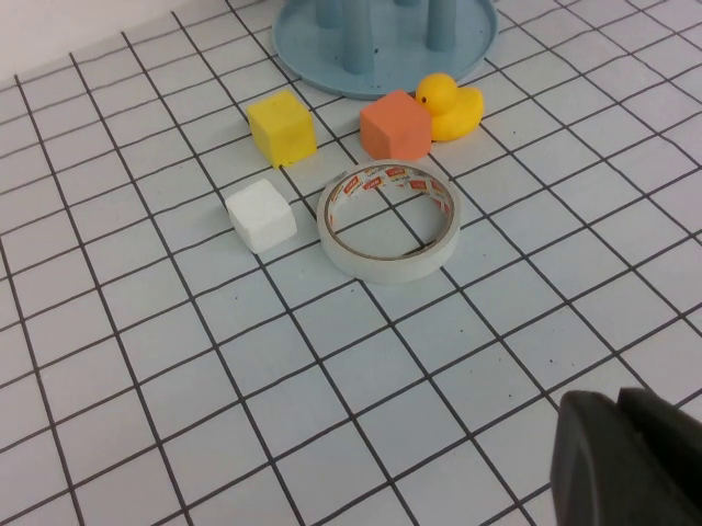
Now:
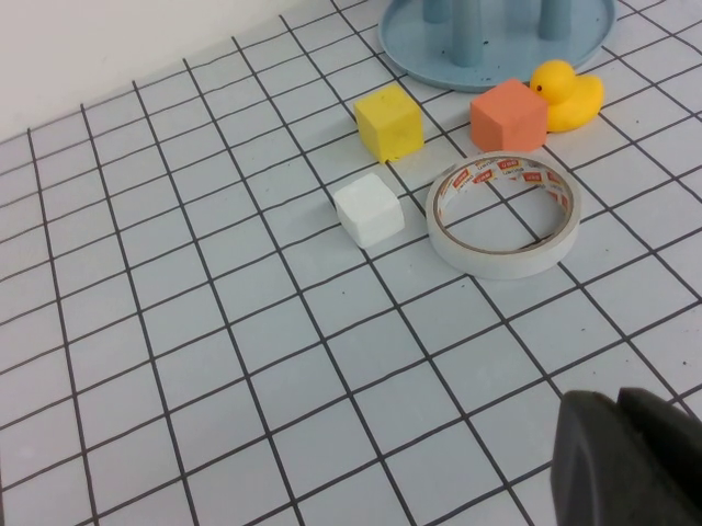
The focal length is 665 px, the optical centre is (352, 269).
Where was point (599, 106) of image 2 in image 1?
[480, 117]
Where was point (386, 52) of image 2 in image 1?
[279, 55]
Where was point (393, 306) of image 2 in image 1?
[285, 311]
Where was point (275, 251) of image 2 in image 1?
[167, 256]
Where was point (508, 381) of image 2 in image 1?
[393, 382]
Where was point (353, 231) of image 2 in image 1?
[246, 237]
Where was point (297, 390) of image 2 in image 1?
[189, 397]
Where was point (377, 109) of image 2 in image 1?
[269, 115]
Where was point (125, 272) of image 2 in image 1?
[6, 278]
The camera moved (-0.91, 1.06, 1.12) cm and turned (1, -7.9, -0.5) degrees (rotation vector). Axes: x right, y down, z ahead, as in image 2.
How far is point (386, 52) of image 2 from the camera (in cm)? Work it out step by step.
Same point in image 1: (279, 55)
Lens distortion: small
Without the rotation = (279, 55) rotated by (-1, 7.9, 0.5) degrees = (373, 69)
Shift in y = 69 − 52 = 17 px
Pixels from centre = 69 − 269 = -200 px
Depth = (focal length × move down − pixels from centre × move ahead) / shift = (665 × 1.06 − (-200) × 1.12) / 17 = (704.9 − (-224)) / 17 = 928.9 / 17 = 54.6 cm
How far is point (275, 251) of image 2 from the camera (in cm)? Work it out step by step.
Same point in image 1: (167, 256)
Lens distortion: small
Without the rotation = (167, 256) rotated by (-1, 7.9, 0.5) degrees = (263, 267)
Shift in y = 267 − 251 = 16 px
Pixels from centre = 267 − 269 = -2 px
Depth = (focal length × move down − pixels from centre × move ahead) / shift = (665 × 1.06 − (-2) × 1.12) / 16 = (704.9 − (-2.24)) / 16 = 707.14 / 16 = 44.2 cm
